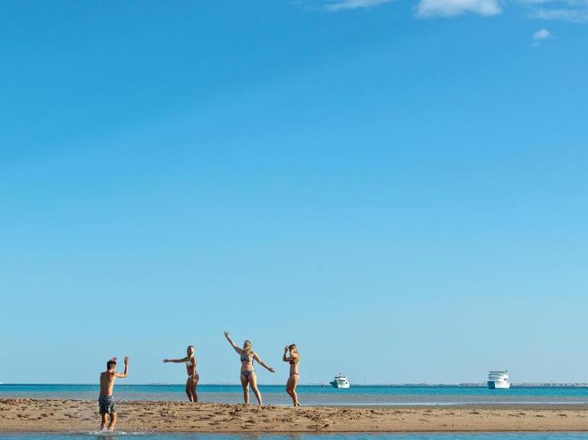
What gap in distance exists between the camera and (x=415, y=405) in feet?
162

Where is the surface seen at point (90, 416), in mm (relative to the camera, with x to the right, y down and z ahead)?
(-7847, 7619, 37457)

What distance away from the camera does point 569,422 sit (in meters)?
38.2

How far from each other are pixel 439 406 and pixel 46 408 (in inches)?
752

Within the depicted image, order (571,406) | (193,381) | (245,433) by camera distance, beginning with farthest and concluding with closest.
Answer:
(571,406)
(193,381)
(245,433)

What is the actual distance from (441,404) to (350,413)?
16380mm

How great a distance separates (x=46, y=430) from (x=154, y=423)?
12.0 feet

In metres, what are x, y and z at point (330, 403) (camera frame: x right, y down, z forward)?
(2.10, 10.48, 54.62)

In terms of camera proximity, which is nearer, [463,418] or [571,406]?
[463,418]

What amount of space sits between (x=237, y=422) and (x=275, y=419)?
1.43 metres

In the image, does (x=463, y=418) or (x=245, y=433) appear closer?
(x=245, y=433)

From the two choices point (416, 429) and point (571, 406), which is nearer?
point (416, 429)

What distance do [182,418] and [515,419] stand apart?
1351cm

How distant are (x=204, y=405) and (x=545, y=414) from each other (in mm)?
15111

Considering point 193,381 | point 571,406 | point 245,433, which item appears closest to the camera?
point 245,433

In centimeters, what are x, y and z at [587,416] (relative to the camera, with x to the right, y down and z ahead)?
(1274, 854, 4108)

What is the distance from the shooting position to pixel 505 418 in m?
39.0

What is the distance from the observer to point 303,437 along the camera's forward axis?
104 ft

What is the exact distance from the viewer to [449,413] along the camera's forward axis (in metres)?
40.4

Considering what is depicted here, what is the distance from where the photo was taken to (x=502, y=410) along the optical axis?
143 feet

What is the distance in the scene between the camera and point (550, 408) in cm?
4865

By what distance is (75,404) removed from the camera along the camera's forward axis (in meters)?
41.6
